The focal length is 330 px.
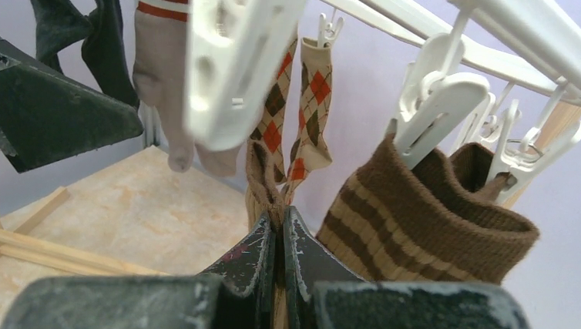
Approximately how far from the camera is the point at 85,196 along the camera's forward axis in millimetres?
614

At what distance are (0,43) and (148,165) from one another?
1.987ft

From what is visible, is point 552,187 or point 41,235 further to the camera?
point 41,235

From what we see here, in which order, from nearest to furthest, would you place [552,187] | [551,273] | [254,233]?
[254,233], [552,187], [551,273]

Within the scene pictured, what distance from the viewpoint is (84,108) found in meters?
0.15

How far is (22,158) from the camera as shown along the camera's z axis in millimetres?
162

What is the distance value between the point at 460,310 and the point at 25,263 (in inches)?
24.42

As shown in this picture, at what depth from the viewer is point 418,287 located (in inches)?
1.34

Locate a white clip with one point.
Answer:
(233, 57)

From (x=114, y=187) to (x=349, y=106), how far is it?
47.4 centimetres

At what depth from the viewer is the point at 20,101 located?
0.15 metres

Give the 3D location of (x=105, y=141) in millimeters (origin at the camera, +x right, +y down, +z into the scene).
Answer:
(-87, -11, 156)

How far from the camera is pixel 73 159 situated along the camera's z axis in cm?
67.7

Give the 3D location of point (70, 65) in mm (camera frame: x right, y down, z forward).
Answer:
(-391, -177, 588)

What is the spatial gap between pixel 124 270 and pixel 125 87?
338 mm

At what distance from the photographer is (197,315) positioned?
0.03m

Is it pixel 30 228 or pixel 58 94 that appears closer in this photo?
pixel 58 94

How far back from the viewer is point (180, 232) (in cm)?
59.1
